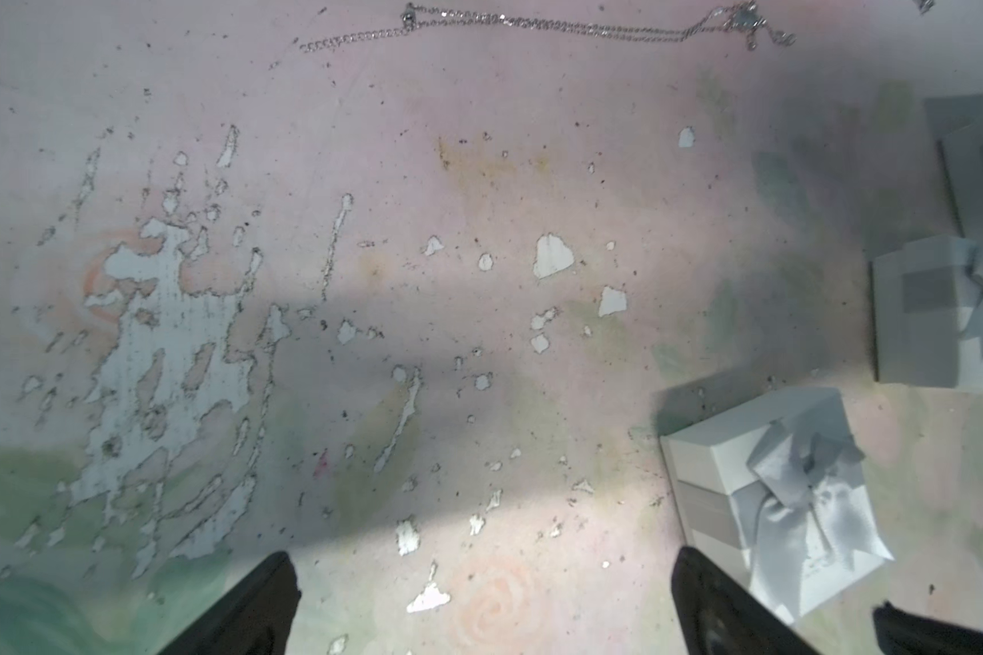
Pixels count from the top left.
Q1. how far sideways is the box at (x=777, y=504) from the tool tip
Answer in inches.
A1. It comes to 4 inches right.

Q2. After going 0.7 inches forward, am I still short of the box at (x=777, y=504)? Write 1 for yes and 0 for no.
A2. 1

